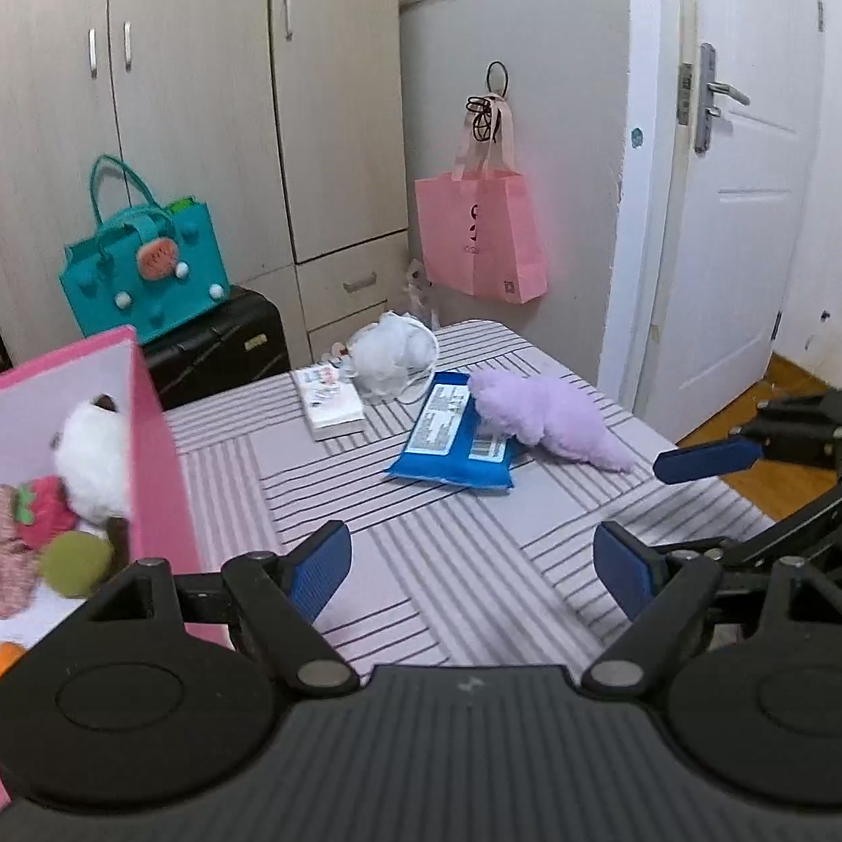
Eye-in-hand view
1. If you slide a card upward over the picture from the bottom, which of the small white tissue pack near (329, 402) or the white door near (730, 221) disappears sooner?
The small white tissue pack.
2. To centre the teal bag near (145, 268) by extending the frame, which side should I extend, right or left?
Left.
